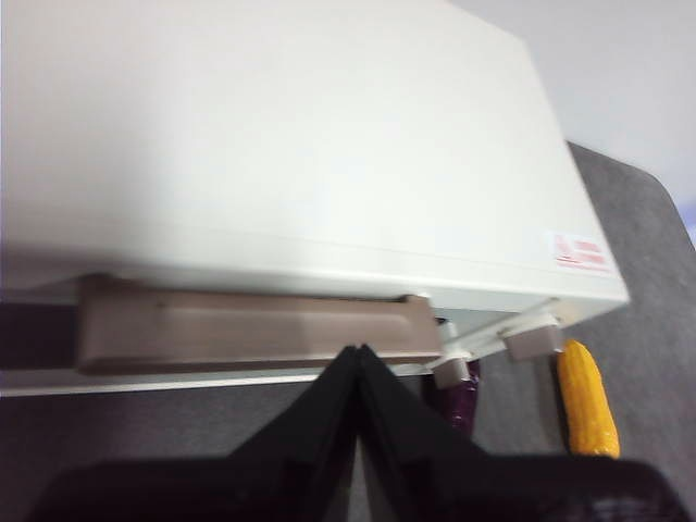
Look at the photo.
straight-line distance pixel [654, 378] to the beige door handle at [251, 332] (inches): 25.7
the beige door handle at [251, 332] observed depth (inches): 6.6
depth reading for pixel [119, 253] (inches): 5.7
